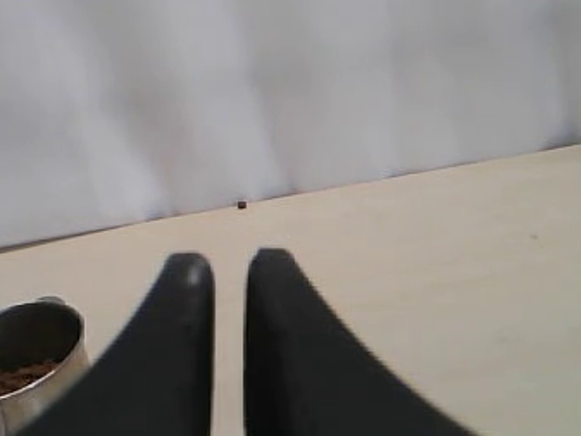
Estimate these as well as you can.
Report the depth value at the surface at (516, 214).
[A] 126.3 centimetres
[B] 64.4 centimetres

[B] 64.4 centimetres

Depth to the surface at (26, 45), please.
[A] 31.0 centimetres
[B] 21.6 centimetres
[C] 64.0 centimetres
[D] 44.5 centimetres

[C] 64.0 centimetres

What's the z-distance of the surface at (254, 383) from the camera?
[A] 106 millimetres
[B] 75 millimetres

[A] 106 millimetres

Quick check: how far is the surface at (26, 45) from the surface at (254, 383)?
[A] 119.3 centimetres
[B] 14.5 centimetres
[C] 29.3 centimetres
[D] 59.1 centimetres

[D] 59.1 centimetres

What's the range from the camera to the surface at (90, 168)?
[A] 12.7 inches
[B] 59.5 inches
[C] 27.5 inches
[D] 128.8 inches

[C] 27.5 inches

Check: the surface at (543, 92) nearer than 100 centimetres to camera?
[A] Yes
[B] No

[A] Yes

